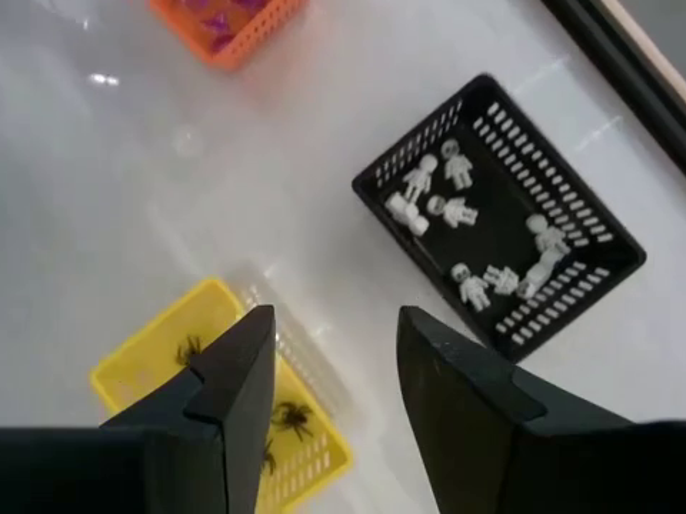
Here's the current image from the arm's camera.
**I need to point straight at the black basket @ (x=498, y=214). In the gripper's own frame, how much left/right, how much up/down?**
right 13.1 centimeters, down 3.5 centimeters

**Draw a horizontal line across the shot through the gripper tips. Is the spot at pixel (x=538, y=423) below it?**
yes

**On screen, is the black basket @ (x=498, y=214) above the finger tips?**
yes

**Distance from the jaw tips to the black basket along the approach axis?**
about 23.1 centimeters

